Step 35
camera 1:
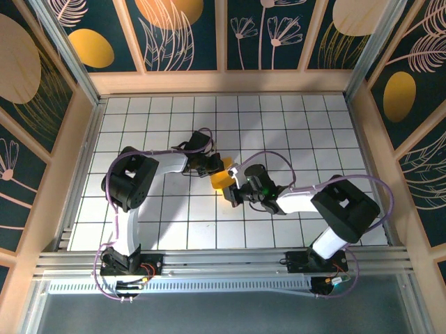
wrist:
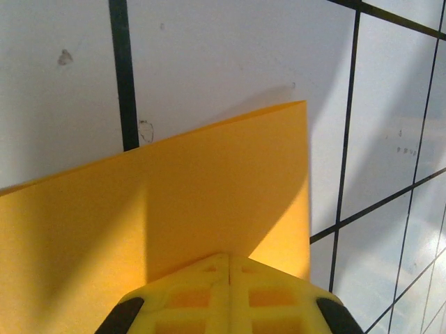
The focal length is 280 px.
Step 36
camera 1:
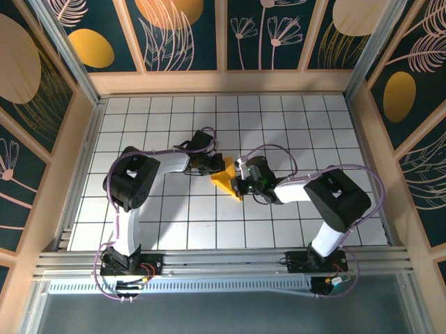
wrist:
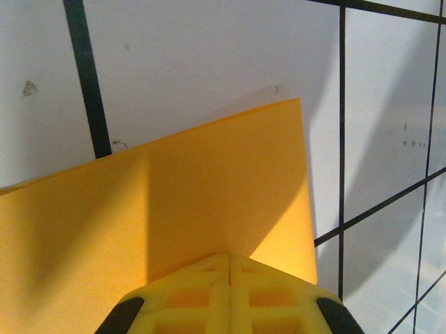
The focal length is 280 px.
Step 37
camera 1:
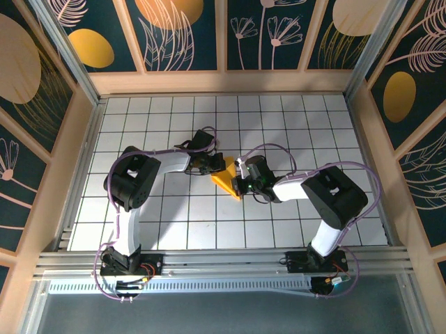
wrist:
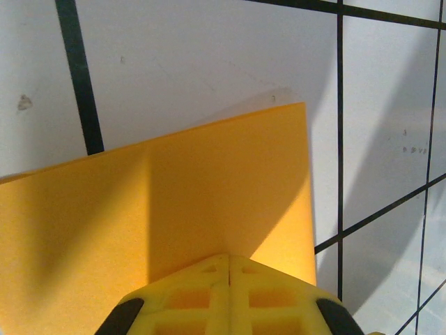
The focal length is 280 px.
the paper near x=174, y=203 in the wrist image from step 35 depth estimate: 3.0 inches
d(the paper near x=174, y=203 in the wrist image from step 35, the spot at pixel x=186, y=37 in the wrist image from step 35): 1.7 inches
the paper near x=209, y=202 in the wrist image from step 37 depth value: 3.4 inches
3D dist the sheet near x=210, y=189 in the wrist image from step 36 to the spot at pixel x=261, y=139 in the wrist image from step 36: 1.0 inches
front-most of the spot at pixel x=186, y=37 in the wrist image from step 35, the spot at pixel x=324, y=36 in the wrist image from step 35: The spot at pixel x=186, y=37 in the wrist image from step 35
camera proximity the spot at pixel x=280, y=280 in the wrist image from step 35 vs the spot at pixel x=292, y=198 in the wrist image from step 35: The spot at pixel x=280, y=280 in the wrist image from step 35
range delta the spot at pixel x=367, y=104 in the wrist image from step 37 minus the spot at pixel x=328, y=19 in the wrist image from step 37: 0.9 inches
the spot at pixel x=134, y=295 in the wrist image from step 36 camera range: 2.6 inches
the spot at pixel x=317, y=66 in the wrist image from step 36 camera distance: 4.2 inches
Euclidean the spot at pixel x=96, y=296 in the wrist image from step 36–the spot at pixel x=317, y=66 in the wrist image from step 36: 4.2 inches
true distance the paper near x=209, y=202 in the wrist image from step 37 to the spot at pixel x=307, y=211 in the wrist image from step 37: 1.9 inches
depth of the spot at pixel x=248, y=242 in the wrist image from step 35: 3.8 inches
